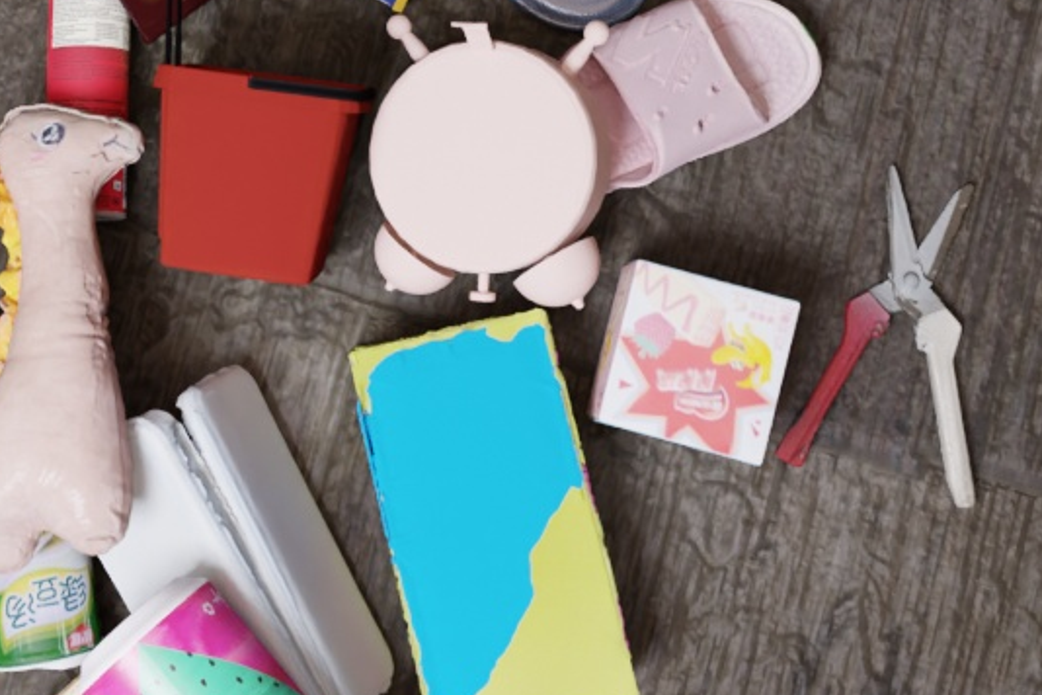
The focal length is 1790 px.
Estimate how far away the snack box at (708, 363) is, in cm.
101.7
